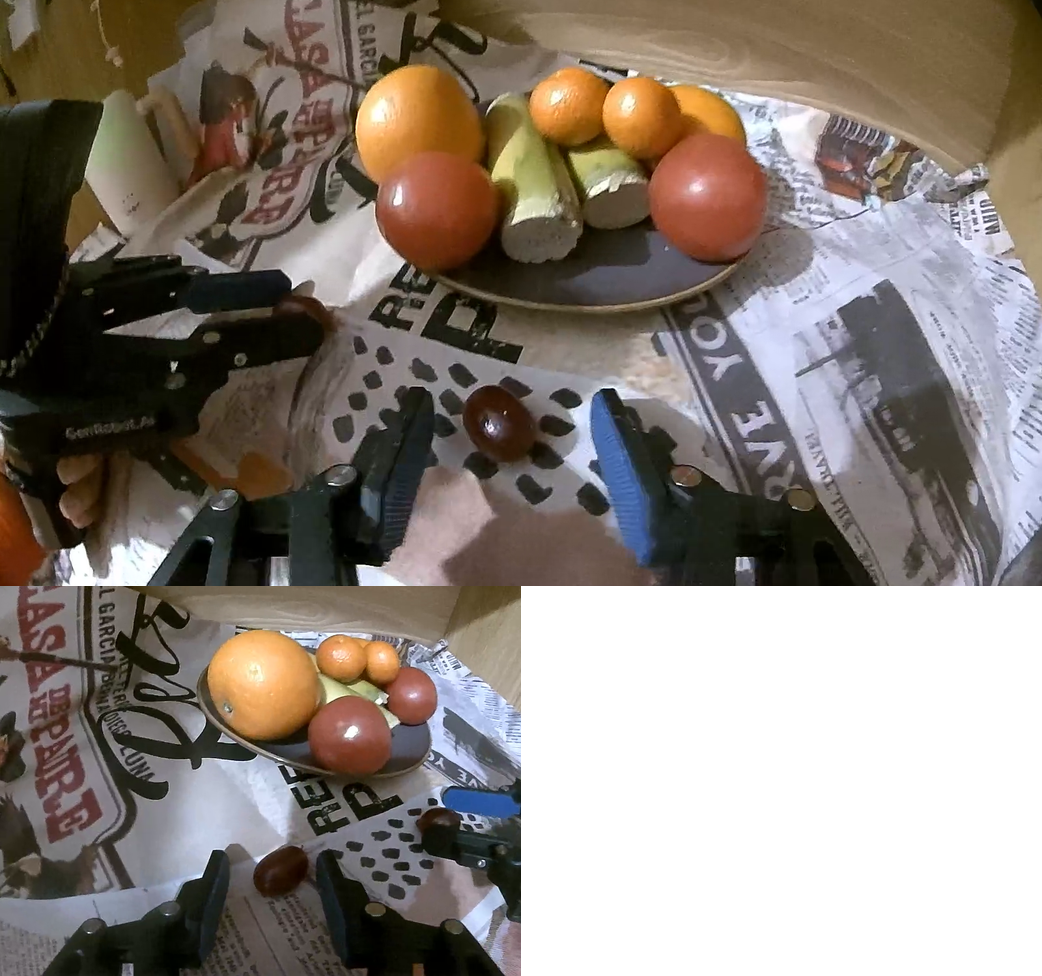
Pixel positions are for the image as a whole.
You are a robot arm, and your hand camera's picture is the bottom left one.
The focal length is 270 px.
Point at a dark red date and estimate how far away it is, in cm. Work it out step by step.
Location: (280, 871)
Opposite edges: (255, 888), (307, 856)
Size in pixels = √((307 − 255)² + (888 − 856)²) = 61 px
Actual size ≈ 2.8 cm
Distance from the camera = focal length × actual size / size in pixels = 270 × 2.8 / 61 = 12.4 cm
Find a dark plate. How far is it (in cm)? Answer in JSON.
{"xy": [410, 753], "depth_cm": 17.9}
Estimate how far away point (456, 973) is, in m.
0.04
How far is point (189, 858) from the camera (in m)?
0.12
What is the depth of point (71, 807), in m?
0.13
